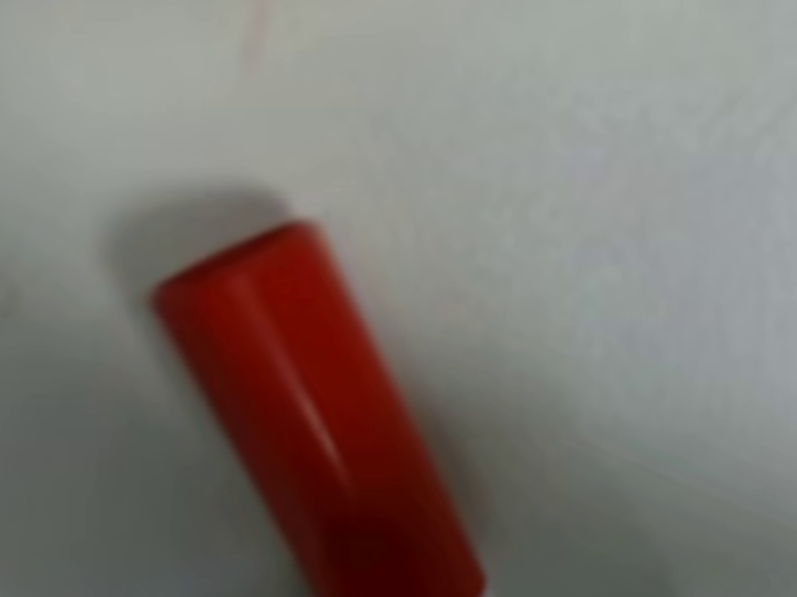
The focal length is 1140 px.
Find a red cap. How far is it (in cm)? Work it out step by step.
Location: (268, 332)
Edge pixels: (257, 483), (400, 404)
Span in pixels = √((400 - 257)² + (483 - 404)²) = 163 px
Real span ≈ 1.5 cm
Distance = focal length · real span / span in pixels = 1140 · 1.5 / 163 = 10.5 cm
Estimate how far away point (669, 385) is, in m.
0.112
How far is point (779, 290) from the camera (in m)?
0.110
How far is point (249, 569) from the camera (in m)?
0.117
